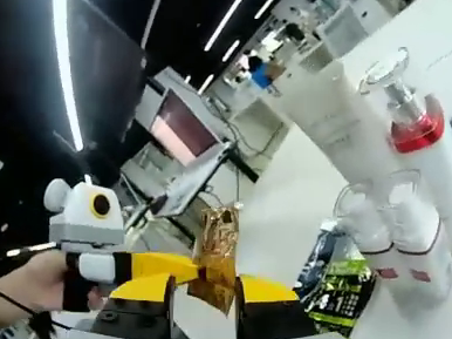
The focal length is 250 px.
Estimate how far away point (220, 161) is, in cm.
69.3
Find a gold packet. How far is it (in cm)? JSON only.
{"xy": [218, 243], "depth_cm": 14.7}
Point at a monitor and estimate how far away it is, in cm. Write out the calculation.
Location: (178, 129)
Opposite edges: (159, 108), (200, 154)
Size in pixels = √((200 - 159)² + (154 - 108)²) = 62 px
True size ≈ 21.1 cm
Distance = focal length · true size / size in pixels = 250 · 21.1 / 62 = 85.1 cm
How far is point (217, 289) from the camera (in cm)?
14.0
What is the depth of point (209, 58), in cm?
511.2
